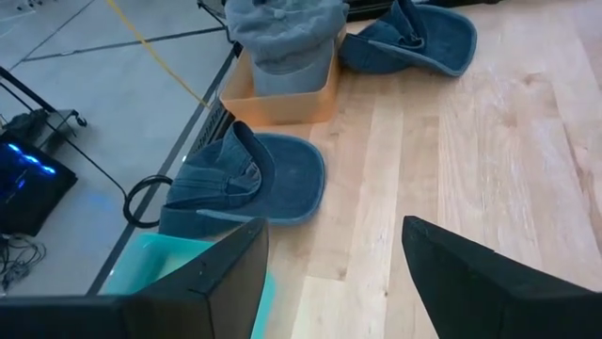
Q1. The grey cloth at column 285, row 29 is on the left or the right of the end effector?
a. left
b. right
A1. a

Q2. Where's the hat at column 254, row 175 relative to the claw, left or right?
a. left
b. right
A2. a

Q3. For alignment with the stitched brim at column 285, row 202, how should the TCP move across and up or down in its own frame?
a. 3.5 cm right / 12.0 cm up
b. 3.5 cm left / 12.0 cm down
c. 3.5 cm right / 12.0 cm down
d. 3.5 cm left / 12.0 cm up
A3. b

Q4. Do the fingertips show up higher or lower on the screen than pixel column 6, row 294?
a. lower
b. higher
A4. b

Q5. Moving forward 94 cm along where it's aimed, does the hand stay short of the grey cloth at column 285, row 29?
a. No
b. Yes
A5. a

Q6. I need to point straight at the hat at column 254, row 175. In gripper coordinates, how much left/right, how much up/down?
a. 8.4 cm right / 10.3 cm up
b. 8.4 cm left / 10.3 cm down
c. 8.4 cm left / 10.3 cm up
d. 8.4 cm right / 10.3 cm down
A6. b

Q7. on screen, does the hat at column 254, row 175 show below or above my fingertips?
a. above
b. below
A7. a

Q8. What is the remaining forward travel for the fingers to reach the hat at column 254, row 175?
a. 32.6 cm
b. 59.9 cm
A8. a

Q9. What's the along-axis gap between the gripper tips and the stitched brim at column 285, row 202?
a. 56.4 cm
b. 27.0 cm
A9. b

